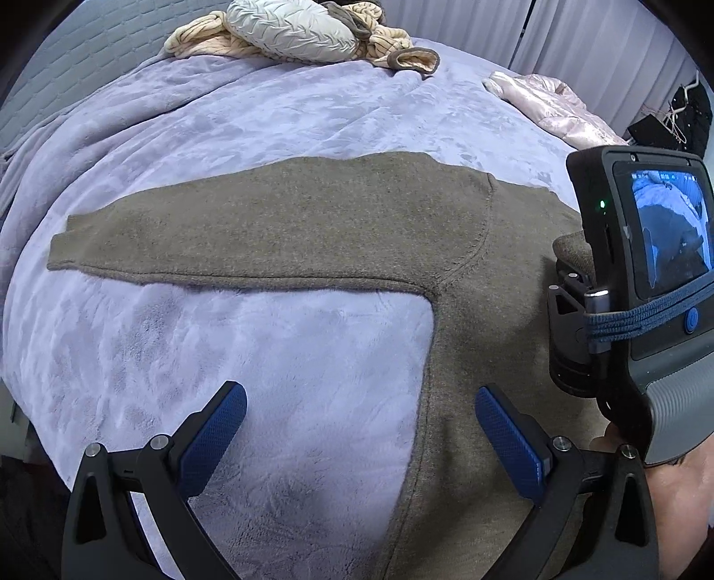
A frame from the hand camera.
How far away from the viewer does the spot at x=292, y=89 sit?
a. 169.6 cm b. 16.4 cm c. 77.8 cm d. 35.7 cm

d

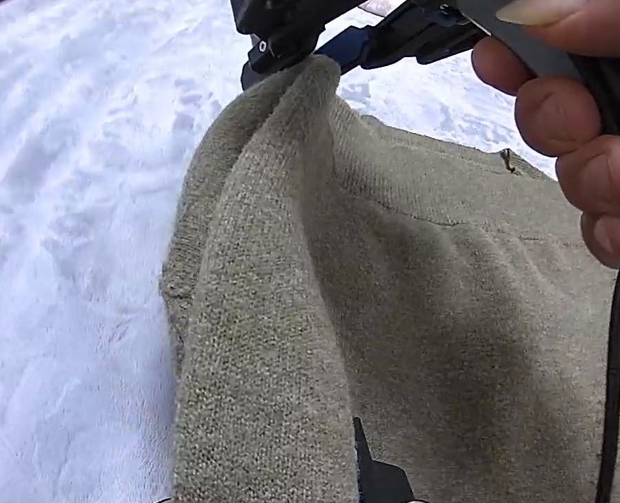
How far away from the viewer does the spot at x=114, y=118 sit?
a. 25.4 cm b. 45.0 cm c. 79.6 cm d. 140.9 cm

a

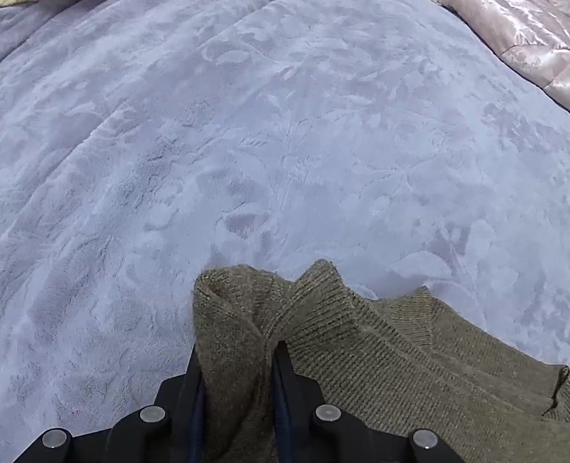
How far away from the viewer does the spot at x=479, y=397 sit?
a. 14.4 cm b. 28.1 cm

a

